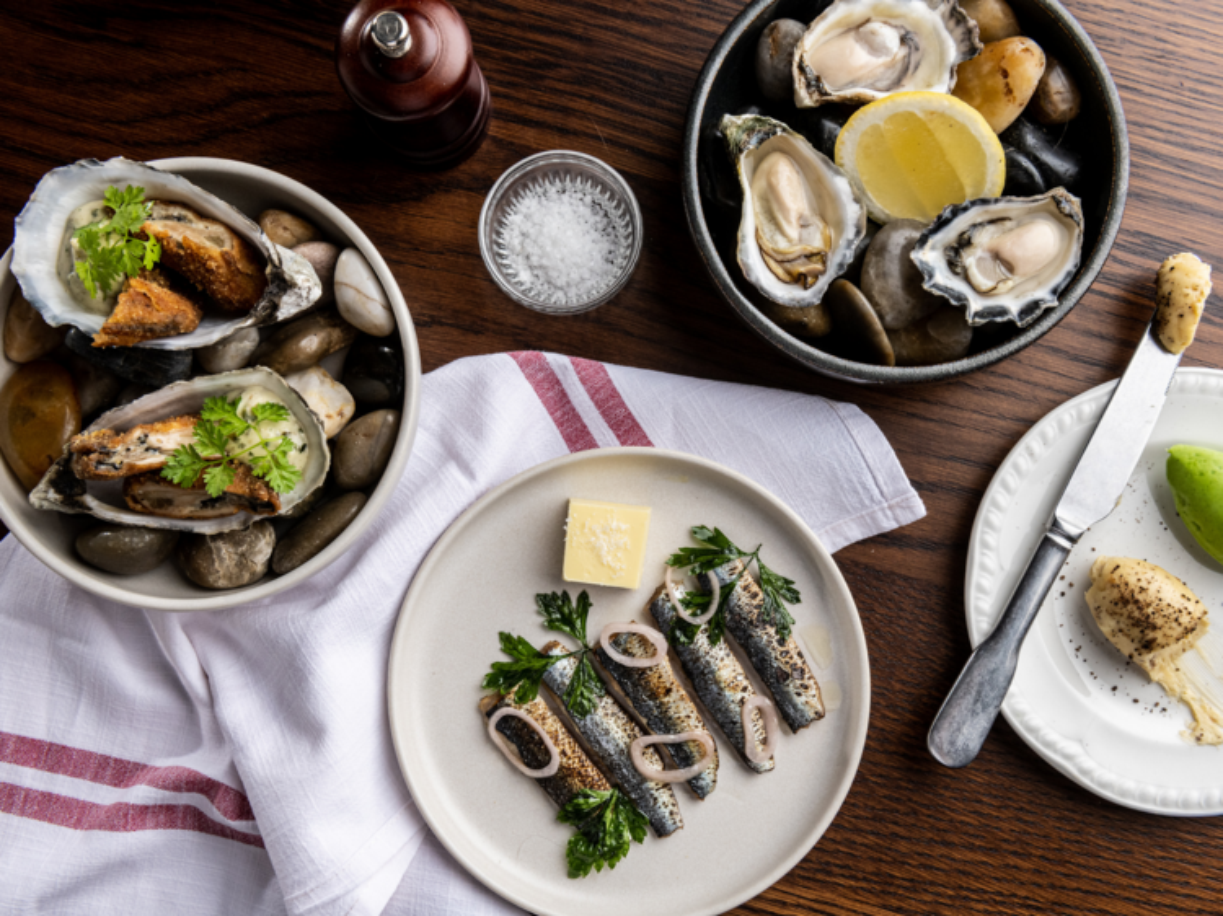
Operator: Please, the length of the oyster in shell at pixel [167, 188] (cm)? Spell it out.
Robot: Twelve centimetres.
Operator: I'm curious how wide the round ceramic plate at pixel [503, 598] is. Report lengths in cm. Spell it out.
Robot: Twenty-one centimetres.
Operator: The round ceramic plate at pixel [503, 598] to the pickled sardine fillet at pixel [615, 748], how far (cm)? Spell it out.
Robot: Eight centimetres.
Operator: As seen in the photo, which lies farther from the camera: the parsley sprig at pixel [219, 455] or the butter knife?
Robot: The butter knife.
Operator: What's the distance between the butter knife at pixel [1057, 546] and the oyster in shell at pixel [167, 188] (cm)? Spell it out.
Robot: Thirty-nine centimetres.
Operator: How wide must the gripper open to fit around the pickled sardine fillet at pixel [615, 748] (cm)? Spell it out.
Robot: Two centimetres.
